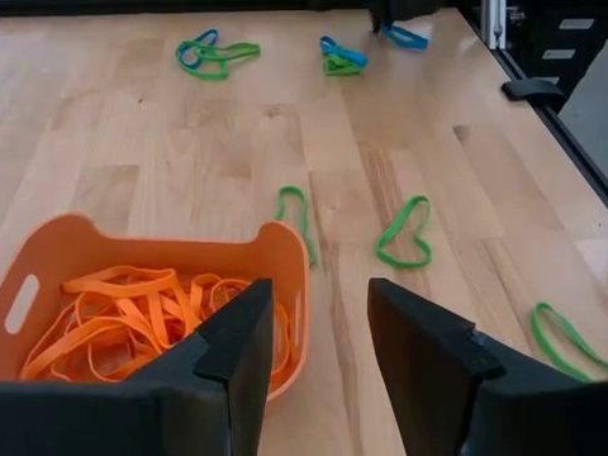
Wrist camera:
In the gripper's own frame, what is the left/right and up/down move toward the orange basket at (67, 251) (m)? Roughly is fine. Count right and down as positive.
-0.14, 0.04
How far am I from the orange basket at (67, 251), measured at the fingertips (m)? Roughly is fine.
0.19
